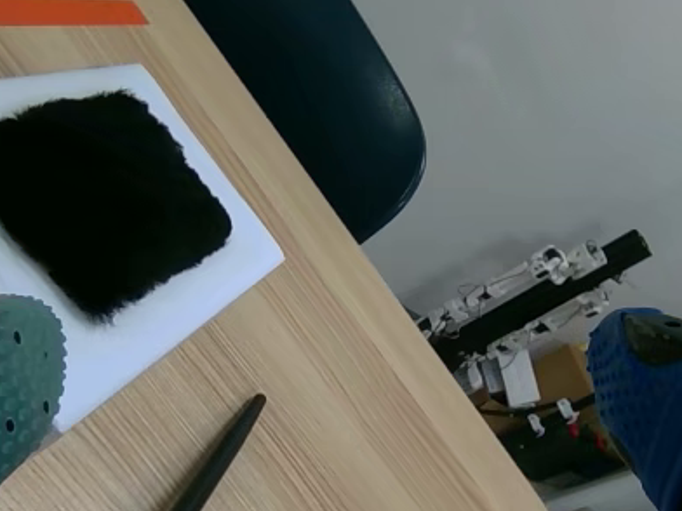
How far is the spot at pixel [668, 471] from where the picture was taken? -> Roughly 92 mm
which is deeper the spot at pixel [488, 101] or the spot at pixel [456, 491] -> The spot at pixel [488, 101]
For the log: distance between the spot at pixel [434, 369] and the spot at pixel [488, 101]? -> Roughly 1110 mm
